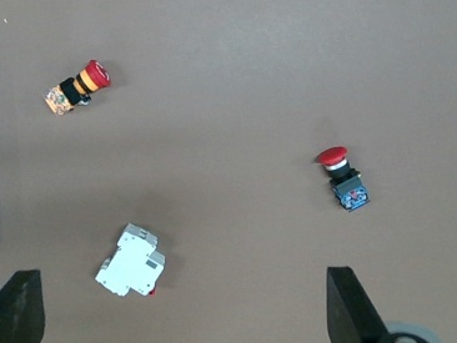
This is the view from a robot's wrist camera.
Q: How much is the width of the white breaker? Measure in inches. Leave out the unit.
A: 2.3
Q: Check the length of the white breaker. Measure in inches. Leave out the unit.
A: 3.3
